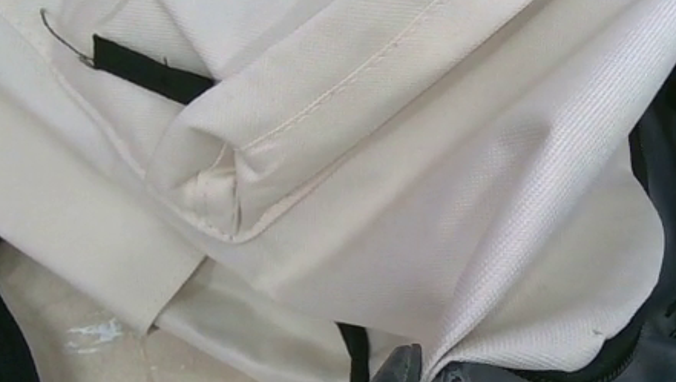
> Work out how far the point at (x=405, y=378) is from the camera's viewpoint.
That's 4.6 in.
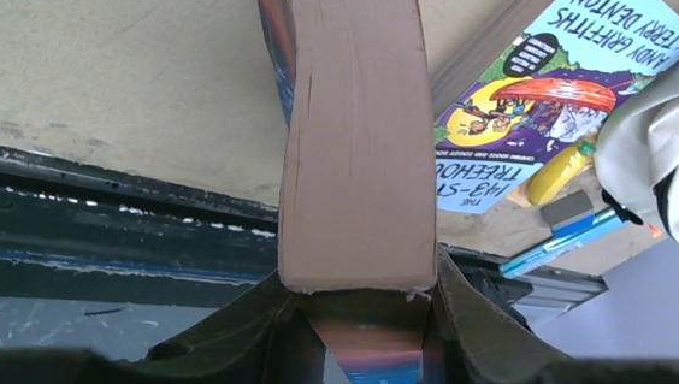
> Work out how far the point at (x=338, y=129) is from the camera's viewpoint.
That's 3.9 in.
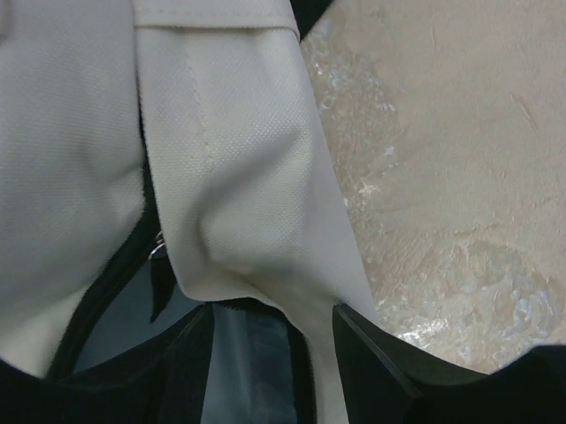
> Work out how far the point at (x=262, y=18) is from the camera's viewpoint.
That's 5.4 in.
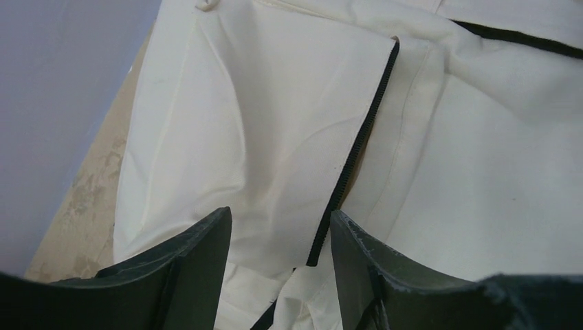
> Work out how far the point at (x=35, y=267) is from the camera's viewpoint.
That's 17.3 in.
